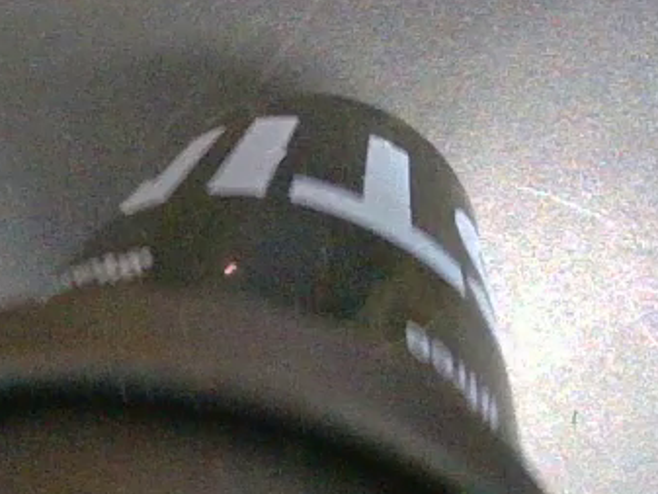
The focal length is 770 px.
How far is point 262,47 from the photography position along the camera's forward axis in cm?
17.2

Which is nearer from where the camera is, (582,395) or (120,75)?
(120,75)

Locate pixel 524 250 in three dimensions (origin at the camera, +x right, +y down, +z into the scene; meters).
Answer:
(0.046, 0.001, 0.189)

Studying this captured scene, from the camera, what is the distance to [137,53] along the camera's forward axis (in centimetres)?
16.8

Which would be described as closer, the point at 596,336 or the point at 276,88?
the point at 276,88

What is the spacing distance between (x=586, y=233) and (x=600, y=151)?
0.019 meters

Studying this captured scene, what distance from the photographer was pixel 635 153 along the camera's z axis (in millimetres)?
189

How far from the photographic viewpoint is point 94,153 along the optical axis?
0.558 ft

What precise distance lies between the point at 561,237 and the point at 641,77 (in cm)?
4.0

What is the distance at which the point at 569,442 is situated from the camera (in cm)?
20.0

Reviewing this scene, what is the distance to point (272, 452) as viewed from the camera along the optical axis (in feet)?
0.227

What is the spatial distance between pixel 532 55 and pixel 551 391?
0.081m

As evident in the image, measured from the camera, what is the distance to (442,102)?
0.590 ft

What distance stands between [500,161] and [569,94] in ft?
0.069

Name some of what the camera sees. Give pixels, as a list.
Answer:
- lidded cup (287, 278)

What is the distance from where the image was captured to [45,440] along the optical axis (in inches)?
2.74

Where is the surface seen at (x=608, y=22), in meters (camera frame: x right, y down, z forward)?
(0.062, -0.050, 0.182)

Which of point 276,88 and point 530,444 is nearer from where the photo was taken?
point 276,88
